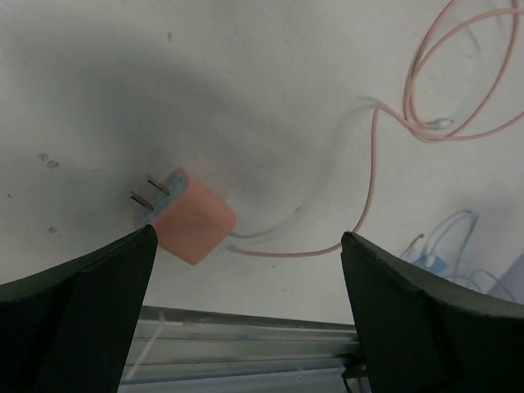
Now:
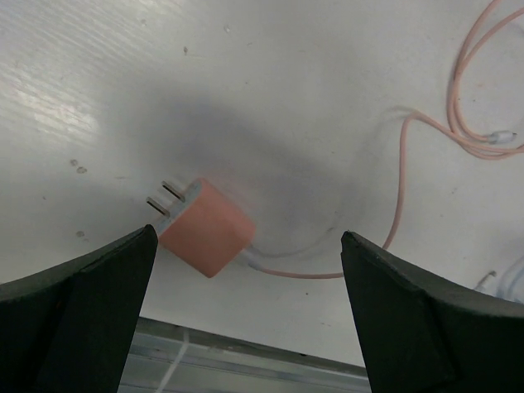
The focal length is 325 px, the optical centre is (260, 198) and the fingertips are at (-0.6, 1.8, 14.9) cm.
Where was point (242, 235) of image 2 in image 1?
[226, 226]
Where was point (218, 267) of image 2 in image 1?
[201, 255]
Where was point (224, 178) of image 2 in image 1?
[205, 167]
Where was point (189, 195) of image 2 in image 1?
[173, 188]
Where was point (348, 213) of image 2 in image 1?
[315, 194]
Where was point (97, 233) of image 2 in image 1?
[72, 229]
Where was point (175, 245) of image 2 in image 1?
[161, 238]
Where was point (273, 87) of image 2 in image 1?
[256, 76]
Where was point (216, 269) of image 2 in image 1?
[200, 257]
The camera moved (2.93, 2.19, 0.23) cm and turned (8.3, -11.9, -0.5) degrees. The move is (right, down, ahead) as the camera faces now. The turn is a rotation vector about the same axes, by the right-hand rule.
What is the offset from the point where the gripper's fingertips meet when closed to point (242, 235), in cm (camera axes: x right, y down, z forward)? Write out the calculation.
Same point in image 1: (226, 226)
Lens distortion: small
With the camera's turn undone = (226, 226) rotated by (-8.3, 11.9, 0.5) degrees = (293, 275)
Disparity in x = 293 - 242 = 51 px
Pixels from centre = 293 - 260 = 33 px
Depth = (focal length · move right - pixels from centre · move ahead) / disparity = (325 · 2.93 - 33 · 0.23) / 51 = (952.25 - 7.59) / 51 = 944.66 / 51 = 18.5 cm
Right of the camera = (x - centre x) · depth / focal length = (242 - 260) · 18.5 / 325 = -1.0 cm
Down from the camera = (y - centre y) · depth / focal length = (235 - 198) · 18.5 / 325 = 2.1 cm
Offset = (right, down, depth) - fingertips = (-1.0, 2.1, 18.5) - (-0.6, 1.8, 14.9) = (-0.4, 0.3, 3.6) cm
Is that point where the fingertips would close? no
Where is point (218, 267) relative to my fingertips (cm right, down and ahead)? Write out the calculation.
Same point in image 1: (201, 255)
Lens distortion: small
With the camera's turn undone = (201, 255) rotated by (-8.3, 11.9, 0.5) degrees = (268, 304)
Disparity in x = 268 - 218 = 50 px
Pixels from centre = 268 - 260 = 8 px
Depth = (focal length · move right - pixels from centre · move ahead) / disparity = (325 · 2.93 - 8 · 0.23) / 50 = (952.25 - 1.84) / 50 = 950.41 / 50 = 19.0 cm
Right of the camera = (x - centre x) · depth / focal length = (218 - 260) · 19.0 / 325 = -2.5 cm
Down from the camera = (y - centre y) · depth / focal length = (267 - 198) · 19.0 / 325 = 4.0 cm
Offset = (right, down, depth) - fingertips = (-2.5, 4.0, 19.0) - (-0.6, 1.8, 14.9) = (-1.9, 2.2, 4.1) cm
Is that point where the fingertips would close? no
